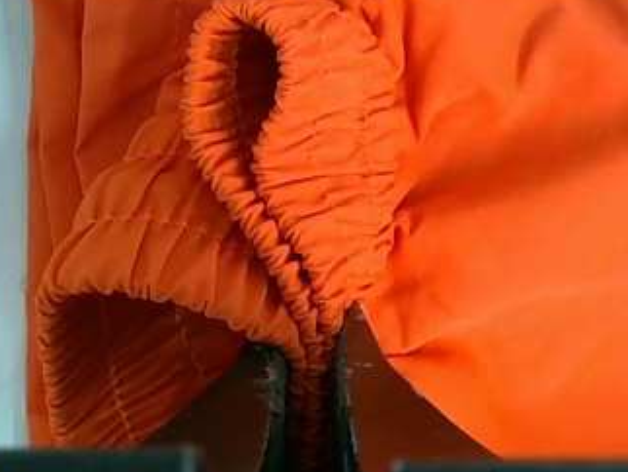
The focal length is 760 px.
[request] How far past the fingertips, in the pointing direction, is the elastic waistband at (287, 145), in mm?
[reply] roughly 9 mm
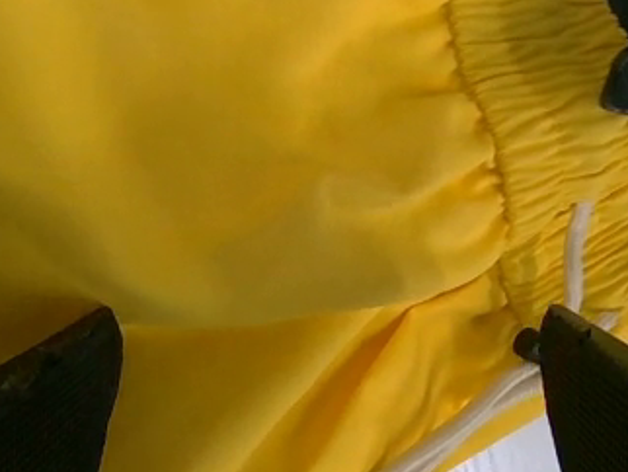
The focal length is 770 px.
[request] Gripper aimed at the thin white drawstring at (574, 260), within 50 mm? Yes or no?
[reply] no
